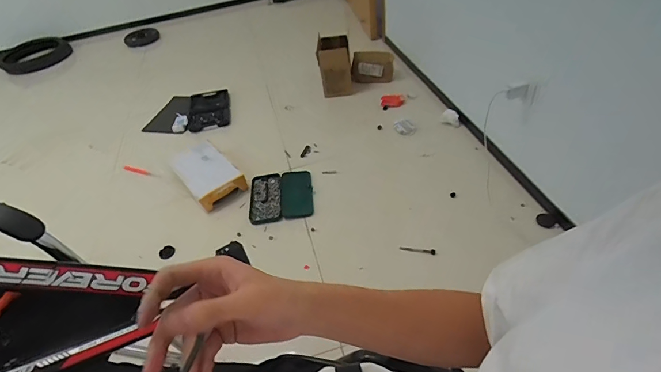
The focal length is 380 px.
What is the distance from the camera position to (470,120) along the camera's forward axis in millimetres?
1567

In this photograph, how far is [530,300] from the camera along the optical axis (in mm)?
310

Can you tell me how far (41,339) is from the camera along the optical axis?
2.266 ft

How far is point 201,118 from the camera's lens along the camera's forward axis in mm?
1908

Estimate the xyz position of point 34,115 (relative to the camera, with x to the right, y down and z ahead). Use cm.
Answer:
(-171.8, -41.0, 220.4)

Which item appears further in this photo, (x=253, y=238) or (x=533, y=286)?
(x=253, y=238)

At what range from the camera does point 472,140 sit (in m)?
1.585

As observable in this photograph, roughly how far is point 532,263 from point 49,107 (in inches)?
105.19

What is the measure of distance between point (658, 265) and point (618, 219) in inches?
2.12

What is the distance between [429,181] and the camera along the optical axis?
1.451 metres

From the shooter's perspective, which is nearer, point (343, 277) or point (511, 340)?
point (511, 340)

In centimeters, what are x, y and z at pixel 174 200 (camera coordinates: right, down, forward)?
(-61.0, 5.5, 148.0)

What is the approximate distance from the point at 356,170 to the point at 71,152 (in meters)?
1.482

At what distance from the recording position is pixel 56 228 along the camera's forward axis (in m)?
1.468

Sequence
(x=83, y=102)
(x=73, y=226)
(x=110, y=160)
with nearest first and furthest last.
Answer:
(x=73, y=226) < (x=110, y=160) < (x=83, y=102)

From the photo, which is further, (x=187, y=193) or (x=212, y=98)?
(x=212, y=98)

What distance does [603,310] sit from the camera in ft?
0.773

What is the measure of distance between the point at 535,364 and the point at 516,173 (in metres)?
1.142

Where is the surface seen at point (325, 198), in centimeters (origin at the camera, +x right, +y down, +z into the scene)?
(-1.8, 4.9, 143.3)

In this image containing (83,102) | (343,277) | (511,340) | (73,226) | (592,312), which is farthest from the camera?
(83,102)

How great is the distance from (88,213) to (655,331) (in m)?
1.710

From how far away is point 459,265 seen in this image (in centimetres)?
121.3

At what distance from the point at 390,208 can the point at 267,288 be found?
43.34 inches
